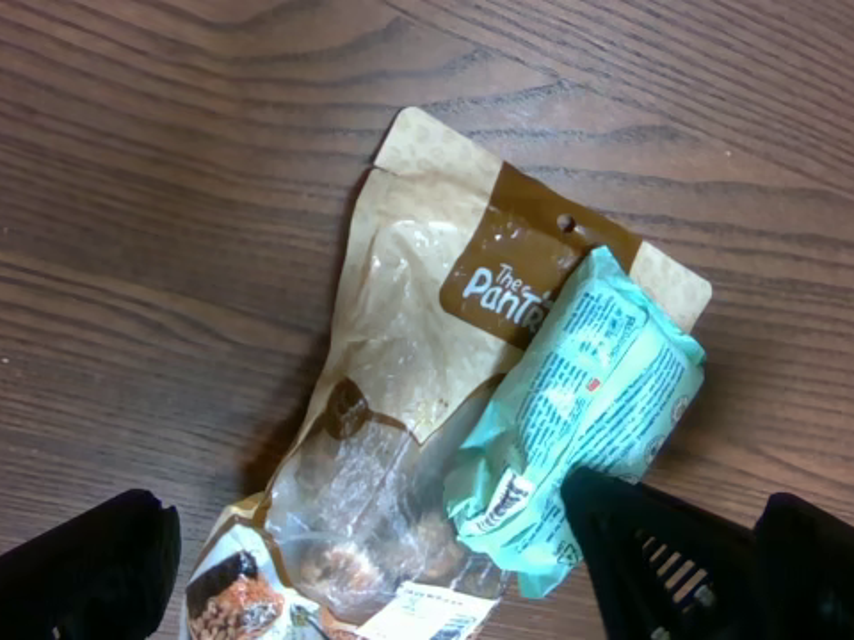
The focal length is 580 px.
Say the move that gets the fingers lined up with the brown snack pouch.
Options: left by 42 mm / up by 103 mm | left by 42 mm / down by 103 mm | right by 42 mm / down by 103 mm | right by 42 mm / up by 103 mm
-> left by 42 mm / down by 103 mm
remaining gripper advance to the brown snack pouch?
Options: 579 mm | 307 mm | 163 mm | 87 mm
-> 87 mm
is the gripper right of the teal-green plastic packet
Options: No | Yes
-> No
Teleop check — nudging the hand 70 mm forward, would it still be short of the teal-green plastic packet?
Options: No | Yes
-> Yes
